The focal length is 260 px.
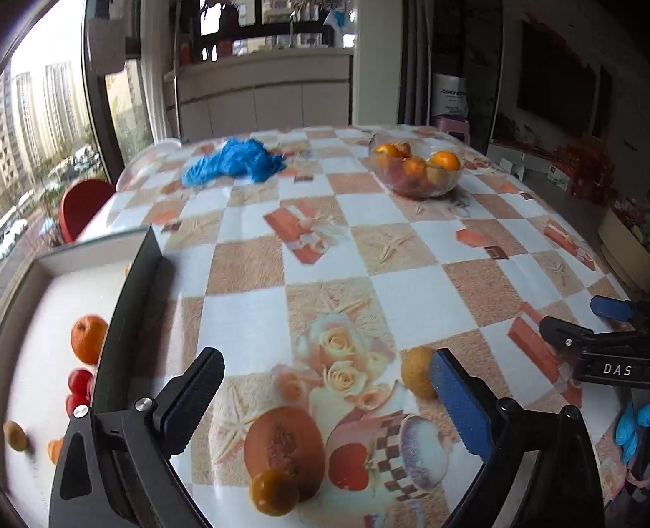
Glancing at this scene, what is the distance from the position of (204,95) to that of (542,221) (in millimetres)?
1659

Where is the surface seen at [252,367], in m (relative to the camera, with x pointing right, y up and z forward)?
(-0.043, -0.061, 0.139)

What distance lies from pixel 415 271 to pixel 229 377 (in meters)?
0.16

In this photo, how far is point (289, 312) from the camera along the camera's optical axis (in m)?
0.17

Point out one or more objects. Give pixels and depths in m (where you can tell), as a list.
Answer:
- red chair (80, 207)
- brown kiwi (418, 371): 0.117 m
- small orange fruit (275, 491): 0.073 m

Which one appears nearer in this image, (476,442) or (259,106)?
(476,442)

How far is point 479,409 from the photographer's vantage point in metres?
0.06

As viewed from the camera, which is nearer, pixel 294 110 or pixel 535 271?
pixel 535 271

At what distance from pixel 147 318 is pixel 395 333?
0.603ft

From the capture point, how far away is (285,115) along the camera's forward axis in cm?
137.8

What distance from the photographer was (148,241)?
188 millimetres

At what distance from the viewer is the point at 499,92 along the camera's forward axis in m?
1.46

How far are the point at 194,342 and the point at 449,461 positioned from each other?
6.69 inches

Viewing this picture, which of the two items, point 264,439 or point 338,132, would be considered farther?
point 338,132

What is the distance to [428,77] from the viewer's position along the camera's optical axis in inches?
45.93

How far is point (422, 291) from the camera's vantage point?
18.1 centimetres

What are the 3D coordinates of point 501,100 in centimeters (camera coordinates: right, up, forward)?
(164.9, 157.8, 163.4)

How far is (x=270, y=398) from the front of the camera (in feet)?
0.41
